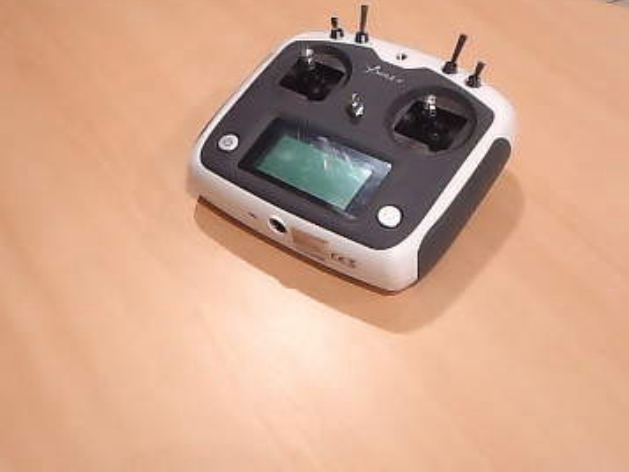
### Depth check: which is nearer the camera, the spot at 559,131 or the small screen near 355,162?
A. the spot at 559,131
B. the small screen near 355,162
B

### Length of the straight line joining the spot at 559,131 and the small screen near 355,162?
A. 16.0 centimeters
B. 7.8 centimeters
A

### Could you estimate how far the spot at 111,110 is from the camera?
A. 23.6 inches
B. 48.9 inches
A

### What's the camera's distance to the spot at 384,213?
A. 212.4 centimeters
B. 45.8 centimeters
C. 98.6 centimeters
B

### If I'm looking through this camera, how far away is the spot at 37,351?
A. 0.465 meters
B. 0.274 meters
A

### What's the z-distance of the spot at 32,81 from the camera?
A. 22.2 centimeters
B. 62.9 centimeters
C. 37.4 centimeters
B

